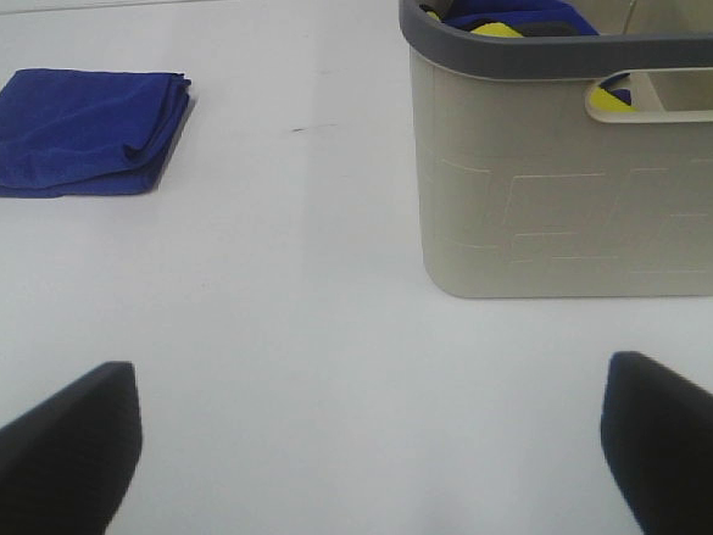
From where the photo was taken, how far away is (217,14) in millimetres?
686

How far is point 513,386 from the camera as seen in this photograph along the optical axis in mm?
391

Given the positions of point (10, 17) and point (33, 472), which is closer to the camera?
point (33, 472)

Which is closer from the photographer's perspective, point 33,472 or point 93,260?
point 33,472

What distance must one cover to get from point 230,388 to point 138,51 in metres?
0.419

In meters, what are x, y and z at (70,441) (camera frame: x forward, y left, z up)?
(0.096, 0.044, -0.027)

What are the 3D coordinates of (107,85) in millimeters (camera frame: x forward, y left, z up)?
(560, 227, 166)

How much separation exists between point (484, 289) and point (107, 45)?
0.495m

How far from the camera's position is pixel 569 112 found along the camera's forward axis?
0.917 ft

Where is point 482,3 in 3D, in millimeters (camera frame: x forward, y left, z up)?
(528, -110, 232)

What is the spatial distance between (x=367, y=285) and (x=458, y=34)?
0.223 m

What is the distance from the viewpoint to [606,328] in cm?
41.3

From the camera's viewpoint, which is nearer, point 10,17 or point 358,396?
point 358,396

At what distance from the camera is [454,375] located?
397 mm

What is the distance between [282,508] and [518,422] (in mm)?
148

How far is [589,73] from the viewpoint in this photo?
259mm

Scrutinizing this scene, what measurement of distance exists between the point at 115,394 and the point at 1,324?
39.0 centimetres

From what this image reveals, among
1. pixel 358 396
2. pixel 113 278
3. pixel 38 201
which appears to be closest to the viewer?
pixel 358 396

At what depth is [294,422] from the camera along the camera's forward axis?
0.384 meters

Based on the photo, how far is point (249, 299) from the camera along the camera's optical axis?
1.453 ft

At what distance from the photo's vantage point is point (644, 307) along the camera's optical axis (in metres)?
0.421

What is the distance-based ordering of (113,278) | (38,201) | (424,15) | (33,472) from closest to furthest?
(33,472) → (424,15) → (113,278) → (38,201)

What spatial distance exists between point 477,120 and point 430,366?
177 millimetres
